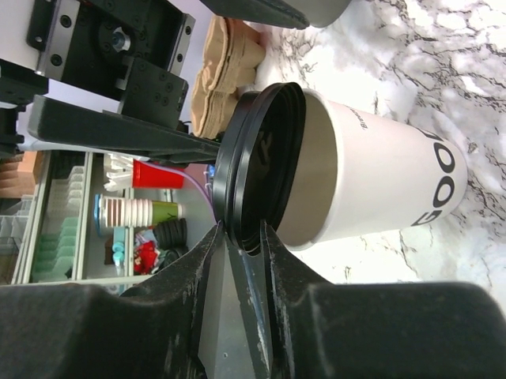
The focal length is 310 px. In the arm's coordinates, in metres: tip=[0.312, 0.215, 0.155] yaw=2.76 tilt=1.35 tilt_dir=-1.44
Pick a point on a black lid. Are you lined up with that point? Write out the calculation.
Black lid: at (257, 159)
Where the gripper would land if lowered straight down: (242, 232)
Offset right in the image ≈ -0.001 m
Offset up in the image ≈ 0.037 m
Image right, in the arm's axes = (cos(yaw), sin(yaw)) = (cos(2.76), sin(2.76)) = (-0.928, 0.372)
Image up, in the arm's axes = (-sin(yaw), cos(yaw)) = (-0.372, -0.928)
Move = offset right × image right + offset up × image up = -0.001 × (-0.928, 0.372) + 0.037 × (-0.372, -0.928) = (-0.013, -0.035) m
Target = tip + move = (0.312, 0.215) + (-0.013, -0.035) = (0.299, 0.180) m
Distance to move = √((-0.013)² + (-0.035)²) = 0.037 m
Lined up (within 0.02 m)? 0.037 ≥ 0.02, so no
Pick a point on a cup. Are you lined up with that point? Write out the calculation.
Cup: at (373, 174)
Where the gripper would land if lowered straight down: (242, 232)
Offset right in the image ≈ 0.034 m
Offset up in the image ≈ 0.026 m
Image right, in the arm's axes = (cos(yaw), sin(yaw)) = (cos(2.76), sin(2.76)) = (-0.928, 0.372)
Image up, in the arm's axes = (-sin(yaw), cos(yaw)) = (-0.372, -0.928)
Move = offset right × image right + offset up × image up = 0.034 × (-0.928, 0.372) + 0.026 × (-0.372, -0.928) = (-0.041, -0.011) m
Target = tip + move = (0.312, 0.215) + (-0.041, -0.011) = (0.271, 0.204) m
Distance to move = √((-0.041)² + (-0.011)²) = 0.042 m
Lined up (within 0.02 m)? 0.042 ≥ 0.02, so no
